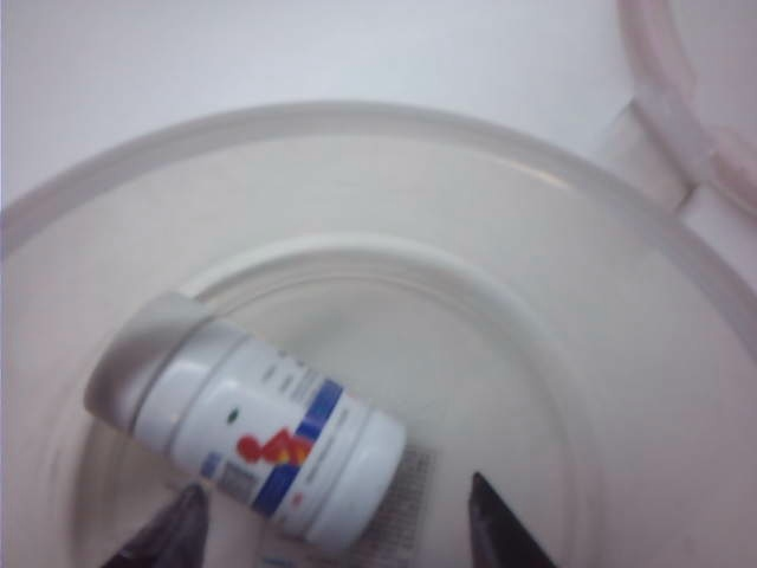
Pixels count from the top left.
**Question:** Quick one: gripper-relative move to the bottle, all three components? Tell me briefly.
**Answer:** 2.6 centimeters to the left, 0.9 centimeters up and 1.7 centimeters forward to reach the bottle.

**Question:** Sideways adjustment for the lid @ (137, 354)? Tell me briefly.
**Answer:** Maybe 4.1 centimeters to the left.

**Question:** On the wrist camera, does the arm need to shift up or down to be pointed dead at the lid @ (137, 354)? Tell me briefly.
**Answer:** Up, as the camera sees it.

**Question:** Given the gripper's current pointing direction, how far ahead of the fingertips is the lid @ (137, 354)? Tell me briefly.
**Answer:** That'd be 2.2 centimeters.

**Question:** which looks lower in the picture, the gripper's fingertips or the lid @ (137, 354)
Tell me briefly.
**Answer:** The gripper's fingertips are lower in the picture.

